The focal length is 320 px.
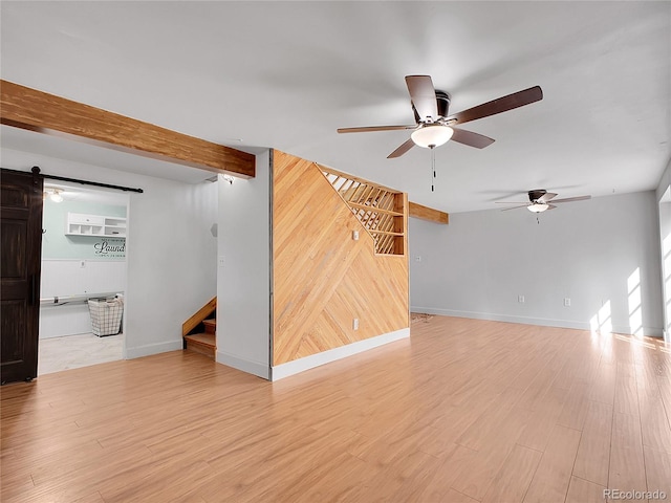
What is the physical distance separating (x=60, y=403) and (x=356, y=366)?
274 centimetres

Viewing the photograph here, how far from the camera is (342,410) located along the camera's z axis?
8.34 feet

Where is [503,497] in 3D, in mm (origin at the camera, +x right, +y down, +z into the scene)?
(828, 1210, 1566)

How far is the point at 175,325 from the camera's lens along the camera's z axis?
4.47m

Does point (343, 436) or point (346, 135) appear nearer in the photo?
point (343, 436)

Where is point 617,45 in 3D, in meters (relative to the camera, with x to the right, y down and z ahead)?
(1.52, -1.12, 1.72)

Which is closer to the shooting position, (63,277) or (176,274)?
(176,274)

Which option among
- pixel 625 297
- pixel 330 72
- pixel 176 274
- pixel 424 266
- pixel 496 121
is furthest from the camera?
pixel 424 266

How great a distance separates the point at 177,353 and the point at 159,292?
2.80 feet

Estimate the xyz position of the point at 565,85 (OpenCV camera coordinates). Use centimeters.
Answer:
(153, -110, 212)

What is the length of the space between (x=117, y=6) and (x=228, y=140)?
1633mm

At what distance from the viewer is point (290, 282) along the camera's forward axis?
3.41 meters

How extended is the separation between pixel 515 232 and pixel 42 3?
23.4 ft

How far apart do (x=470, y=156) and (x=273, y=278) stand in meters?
2.51

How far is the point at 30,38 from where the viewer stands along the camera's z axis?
167 centimetres

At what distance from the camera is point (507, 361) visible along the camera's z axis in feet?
12.5

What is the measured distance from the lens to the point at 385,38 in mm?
1657

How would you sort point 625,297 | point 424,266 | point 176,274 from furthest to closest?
1. point 424,266
2. point 625,297
3. point 176,274

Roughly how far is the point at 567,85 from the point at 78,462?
385 centimetres

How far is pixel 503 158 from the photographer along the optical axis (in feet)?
11.8

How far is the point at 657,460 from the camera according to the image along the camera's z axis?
6.11 feet

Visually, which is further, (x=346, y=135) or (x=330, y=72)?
(x=346, y=135)

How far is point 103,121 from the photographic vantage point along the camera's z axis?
2.43 metres
